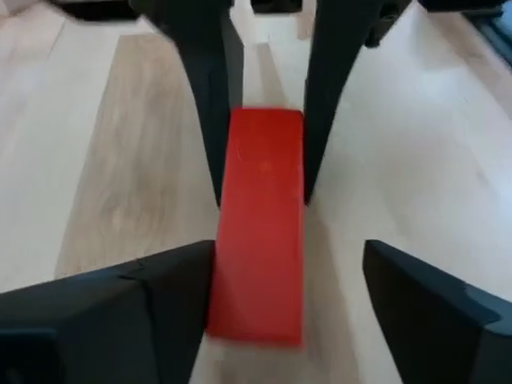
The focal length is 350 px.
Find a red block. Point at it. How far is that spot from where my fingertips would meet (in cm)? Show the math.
Where the fingertips would meet: at (291, 257), depth ~ 11.0 cm
Red block: at (257, 295), depth ~ 9.3 cm
Ahead = object depth - fingertip depth = 9.3 - 11.0 = -1.7 cm
Right of the fingertips ~ -1.1 cm
Down from the fingertips ~ 0.7 cm
Total distance = sqrt(ahead**2 + right**2 + down**2) = sqrt((-1.7)**2 + (-1.1)**2 + 0.7**2) = 2.1 cm
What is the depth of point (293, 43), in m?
0.224
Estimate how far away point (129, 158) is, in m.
0.168
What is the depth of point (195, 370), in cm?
11.1
